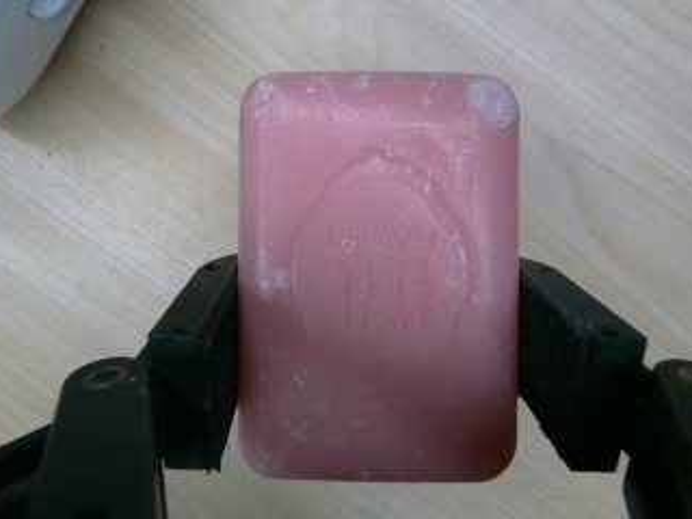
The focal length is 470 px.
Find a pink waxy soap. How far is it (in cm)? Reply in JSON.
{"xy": [379, 152], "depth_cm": 8.1}
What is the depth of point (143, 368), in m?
0.07
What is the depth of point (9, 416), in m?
0.18
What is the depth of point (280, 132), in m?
0.08
